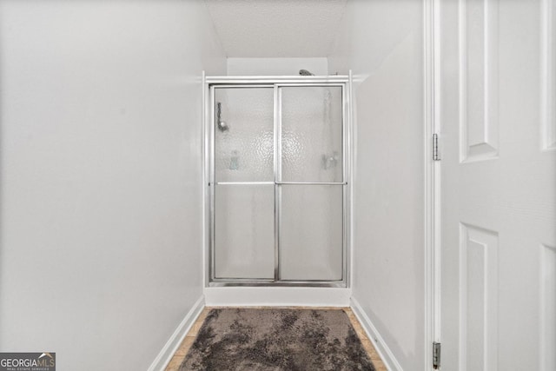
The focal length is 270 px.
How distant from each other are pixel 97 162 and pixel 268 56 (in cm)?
261

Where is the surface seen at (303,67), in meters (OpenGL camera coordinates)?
(0.30, 1.37, -3.13)

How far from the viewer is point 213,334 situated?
1661mm

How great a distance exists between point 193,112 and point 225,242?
3.44ft

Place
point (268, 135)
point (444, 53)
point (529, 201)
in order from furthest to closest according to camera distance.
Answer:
point (268, 135), point (444, 53), point (529, 201)

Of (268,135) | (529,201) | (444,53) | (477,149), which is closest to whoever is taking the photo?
(529,201)

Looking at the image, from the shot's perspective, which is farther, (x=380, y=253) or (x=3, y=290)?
(x=380, y=253)

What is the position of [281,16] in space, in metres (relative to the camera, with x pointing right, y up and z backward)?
(0.03, 1.44, -2.29)

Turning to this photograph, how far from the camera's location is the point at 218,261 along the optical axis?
2.19 m

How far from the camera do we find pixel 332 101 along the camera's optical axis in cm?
219

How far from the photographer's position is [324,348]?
4.92 ft

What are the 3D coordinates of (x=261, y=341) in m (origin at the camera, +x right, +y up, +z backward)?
(-0.09, -0.90, -1.56)

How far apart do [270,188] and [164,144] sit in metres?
1.00

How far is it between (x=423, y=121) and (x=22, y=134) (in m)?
1.23

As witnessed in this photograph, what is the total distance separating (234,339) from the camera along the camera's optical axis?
62.7 inches

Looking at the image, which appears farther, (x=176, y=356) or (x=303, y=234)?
(x=303, y=234)

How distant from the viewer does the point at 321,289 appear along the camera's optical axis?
2.06m

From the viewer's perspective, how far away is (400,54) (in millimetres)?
1190

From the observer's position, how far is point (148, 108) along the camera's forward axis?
1227 mm

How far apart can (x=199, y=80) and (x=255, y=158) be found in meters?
0.72

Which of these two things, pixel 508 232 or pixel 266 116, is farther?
pixel 266 116

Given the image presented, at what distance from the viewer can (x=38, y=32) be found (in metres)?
0.69

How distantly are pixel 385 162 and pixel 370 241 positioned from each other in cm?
53
